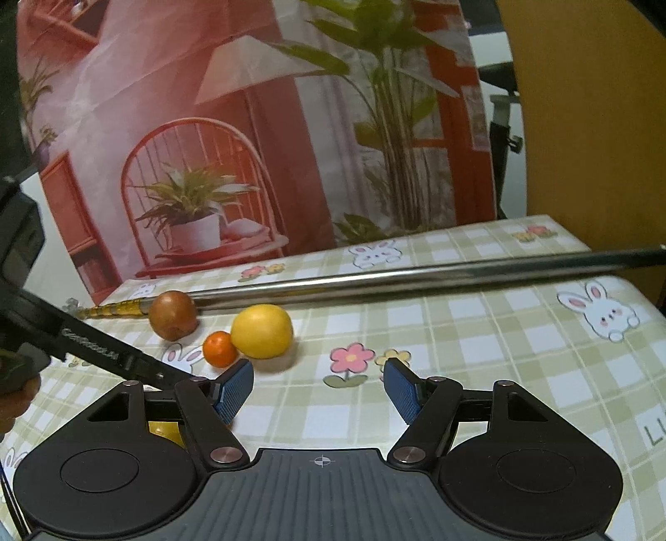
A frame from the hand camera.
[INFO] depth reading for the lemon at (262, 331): 28 centimetres.
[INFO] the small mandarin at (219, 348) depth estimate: 30 centimetres.
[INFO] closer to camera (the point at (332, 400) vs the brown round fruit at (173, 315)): The point at (332, 400).
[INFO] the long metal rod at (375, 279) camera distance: 34 centimetres.
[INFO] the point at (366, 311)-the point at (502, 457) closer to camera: The point at (502, 457).
